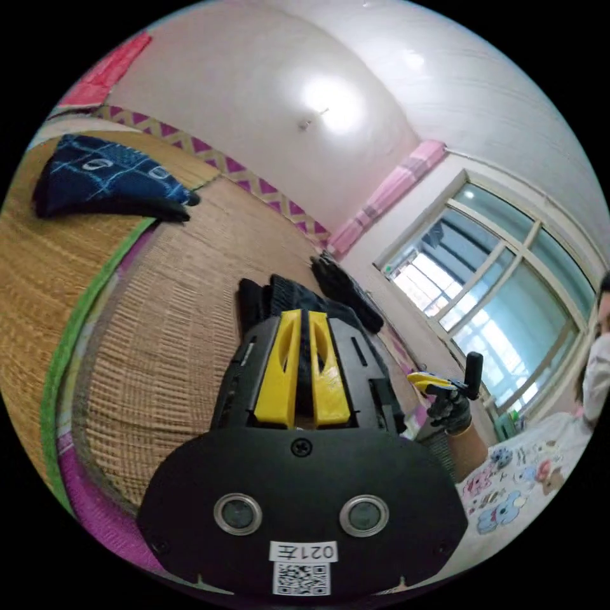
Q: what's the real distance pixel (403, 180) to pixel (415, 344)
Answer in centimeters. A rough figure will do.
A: That's roughly 189 cm.
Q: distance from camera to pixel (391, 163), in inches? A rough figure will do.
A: The depth is 67 in.
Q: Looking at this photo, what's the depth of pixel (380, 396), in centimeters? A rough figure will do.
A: Estimated at 7 cm.
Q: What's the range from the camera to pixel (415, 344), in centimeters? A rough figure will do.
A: The camera is 136 cm from pixel (415, 344).
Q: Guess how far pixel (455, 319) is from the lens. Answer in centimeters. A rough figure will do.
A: 126 cm, roughly.
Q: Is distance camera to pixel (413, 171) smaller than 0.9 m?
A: no
